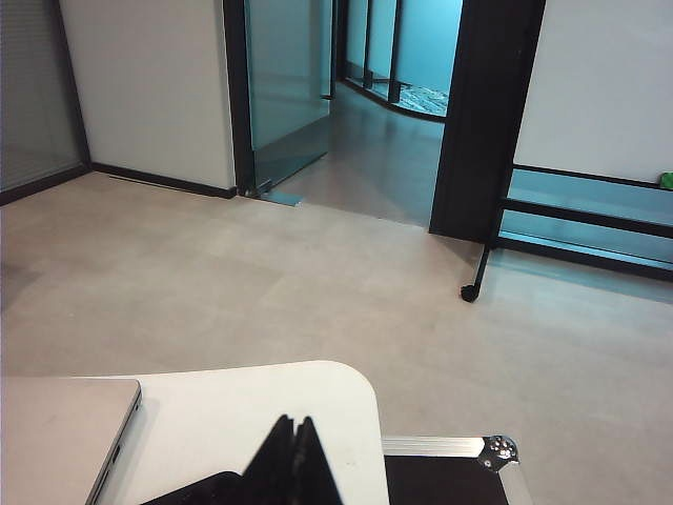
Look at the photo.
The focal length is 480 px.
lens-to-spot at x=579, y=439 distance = 4.1 feet.
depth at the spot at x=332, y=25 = 10.1 feet.
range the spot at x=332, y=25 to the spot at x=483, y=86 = 5.1 feet.
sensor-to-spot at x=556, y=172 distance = 5.6 feet.
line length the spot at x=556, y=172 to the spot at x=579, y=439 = 3.0 feet.
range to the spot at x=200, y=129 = 8.0 feet.
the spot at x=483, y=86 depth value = 6.3 feet.
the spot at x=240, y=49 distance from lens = 7.3 feet.
